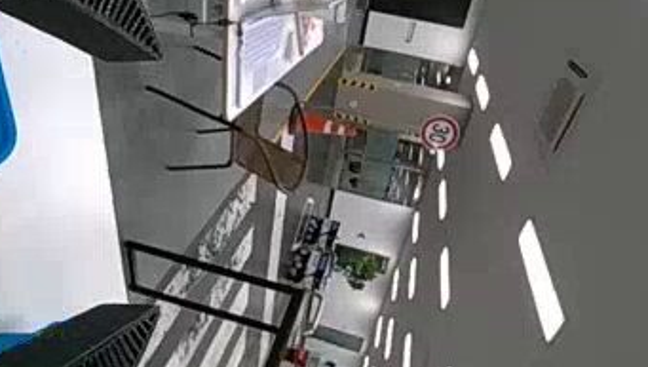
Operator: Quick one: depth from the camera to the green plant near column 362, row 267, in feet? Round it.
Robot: 31 feet
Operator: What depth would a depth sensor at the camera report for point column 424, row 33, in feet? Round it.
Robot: 30 feet
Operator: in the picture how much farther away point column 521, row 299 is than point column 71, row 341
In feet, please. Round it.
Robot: 12 feet
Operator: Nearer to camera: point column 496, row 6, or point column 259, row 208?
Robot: point column 259, row 208
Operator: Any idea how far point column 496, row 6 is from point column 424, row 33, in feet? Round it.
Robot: 6 feet
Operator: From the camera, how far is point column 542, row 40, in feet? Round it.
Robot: 16 feet
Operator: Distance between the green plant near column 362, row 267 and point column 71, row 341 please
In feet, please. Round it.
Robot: 31 feet
